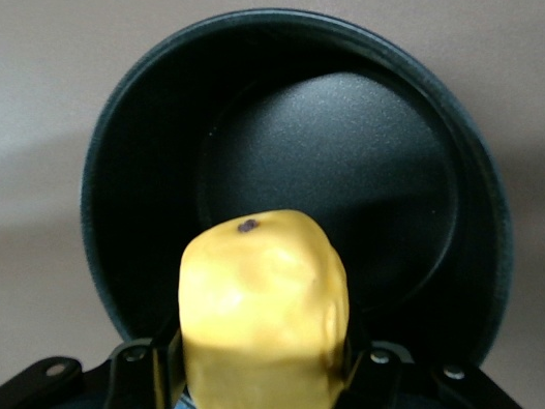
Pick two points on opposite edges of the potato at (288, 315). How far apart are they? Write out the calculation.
Real size ≈ 5.4 cm
Edges: (179, 315), (349, 315)
Apparent size = 349 - 179 = 170 px
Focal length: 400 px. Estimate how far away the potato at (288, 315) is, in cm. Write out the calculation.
Distance = focal length × real size / apparent size = 400 × 5.4 / 170 = 12.7 cm
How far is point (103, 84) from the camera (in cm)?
26.7
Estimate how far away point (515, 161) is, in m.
0.199
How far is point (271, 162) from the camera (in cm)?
23.3
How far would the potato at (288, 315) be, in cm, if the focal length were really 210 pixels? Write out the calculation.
Distance = focal length × real size / apparent size = 210 × 5.4 / 170 = 6.7 cm
